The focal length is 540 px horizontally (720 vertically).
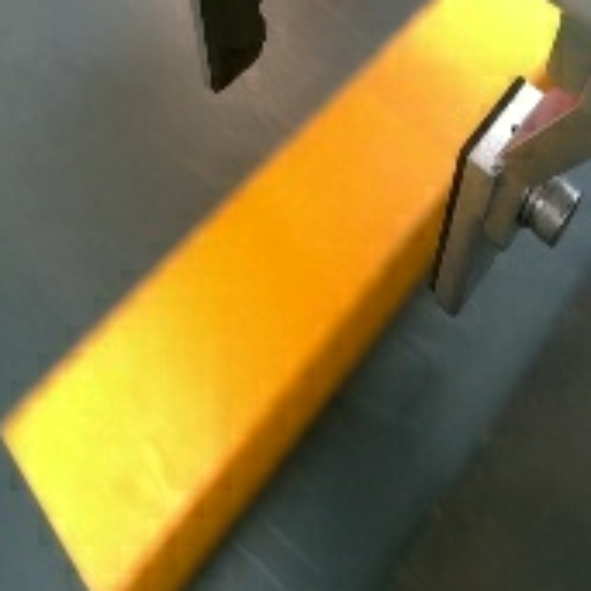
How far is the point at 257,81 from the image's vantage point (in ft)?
0.667

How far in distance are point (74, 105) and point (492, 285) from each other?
6.09 inches

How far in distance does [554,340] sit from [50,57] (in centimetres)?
19.3

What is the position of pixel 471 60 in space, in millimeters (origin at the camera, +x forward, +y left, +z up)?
(159, -53, 53)

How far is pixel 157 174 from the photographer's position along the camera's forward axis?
185mm

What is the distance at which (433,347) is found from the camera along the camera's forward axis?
0.538 feet

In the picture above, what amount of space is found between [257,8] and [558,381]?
11.7 cm

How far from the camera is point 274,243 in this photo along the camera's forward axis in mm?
133

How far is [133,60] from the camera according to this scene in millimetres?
205

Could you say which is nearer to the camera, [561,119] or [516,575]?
[561,119]

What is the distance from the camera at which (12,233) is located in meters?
0.175

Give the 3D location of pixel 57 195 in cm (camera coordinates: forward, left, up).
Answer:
(18.1, 8.0, 2.5)

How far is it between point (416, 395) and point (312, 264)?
5.0 cm

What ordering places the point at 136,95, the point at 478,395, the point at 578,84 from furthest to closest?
1. the point at 136,95
2. the point at 478,395
3. the point at 578,84

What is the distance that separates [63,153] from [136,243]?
0.040 m

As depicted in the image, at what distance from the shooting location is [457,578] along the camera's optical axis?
12.2 centimetres

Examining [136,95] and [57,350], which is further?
[136,95]

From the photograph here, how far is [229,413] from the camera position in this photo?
116 millimetres

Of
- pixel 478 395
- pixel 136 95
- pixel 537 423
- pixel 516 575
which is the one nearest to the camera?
pixel 516 575

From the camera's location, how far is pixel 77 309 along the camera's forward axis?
0.542ft

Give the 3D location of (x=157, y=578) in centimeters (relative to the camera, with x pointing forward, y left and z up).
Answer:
(11.2, 2.8, -4.4)

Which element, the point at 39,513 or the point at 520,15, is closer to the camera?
the point at 39,513

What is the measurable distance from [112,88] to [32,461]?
0.402 feet
